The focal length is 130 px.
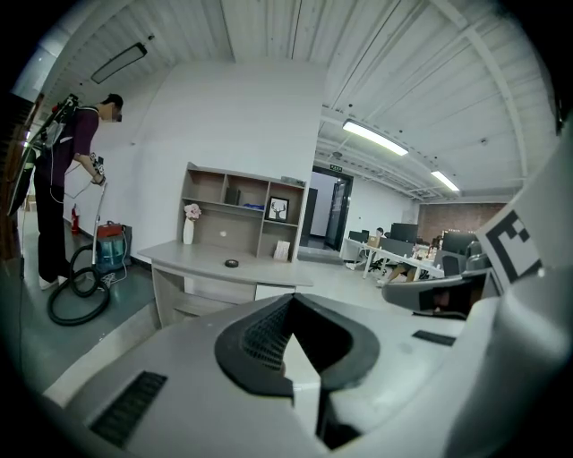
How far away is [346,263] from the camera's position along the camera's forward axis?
3.73m

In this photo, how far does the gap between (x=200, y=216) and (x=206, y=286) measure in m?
0.61

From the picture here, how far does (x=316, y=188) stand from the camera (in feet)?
13.28

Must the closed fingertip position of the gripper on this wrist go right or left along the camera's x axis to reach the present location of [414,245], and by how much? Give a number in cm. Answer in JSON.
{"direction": "right", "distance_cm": 207.6}

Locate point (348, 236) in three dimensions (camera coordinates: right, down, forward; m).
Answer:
(1.771, 0.237, 3.765)

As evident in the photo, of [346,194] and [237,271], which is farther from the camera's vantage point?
[346,194]

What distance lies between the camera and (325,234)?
4.16m

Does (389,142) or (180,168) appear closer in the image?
(180,168)

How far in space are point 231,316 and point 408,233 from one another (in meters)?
2.81

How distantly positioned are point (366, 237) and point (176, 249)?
11.455 feet

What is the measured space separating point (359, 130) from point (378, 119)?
26.08 inches

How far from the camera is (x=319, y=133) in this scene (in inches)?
94.50

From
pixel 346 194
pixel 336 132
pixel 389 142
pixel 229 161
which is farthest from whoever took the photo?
pixel 346 194

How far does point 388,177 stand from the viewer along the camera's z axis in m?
3.40

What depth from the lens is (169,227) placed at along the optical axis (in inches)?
38.30

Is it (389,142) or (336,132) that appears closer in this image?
(389,142)

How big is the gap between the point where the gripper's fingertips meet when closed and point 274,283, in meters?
0.58

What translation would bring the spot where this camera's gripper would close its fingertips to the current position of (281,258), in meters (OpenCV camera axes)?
(-0.058, 0.175, 0.883)

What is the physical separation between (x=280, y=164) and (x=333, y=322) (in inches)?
44.31

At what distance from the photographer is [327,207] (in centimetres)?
413.5

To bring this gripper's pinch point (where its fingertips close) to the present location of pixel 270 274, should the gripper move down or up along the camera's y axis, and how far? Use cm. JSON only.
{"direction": "down", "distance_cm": 19.9}

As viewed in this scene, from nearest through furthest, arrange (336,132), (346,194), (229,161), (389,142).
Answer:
1. (229,161)
2. (389,142)
3. (336,132)
4. (346,194)

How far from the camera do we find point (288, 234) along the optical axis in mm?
1089

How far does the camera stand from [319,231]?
4.14 metres

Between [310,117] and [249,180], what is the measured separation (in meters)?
0.82

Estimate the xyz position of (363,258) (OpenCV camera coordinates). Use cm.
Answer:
(201.5, 81.4, 328.6)

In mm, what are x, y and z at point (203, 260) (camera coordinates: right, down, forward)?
(-483, 185, 688)
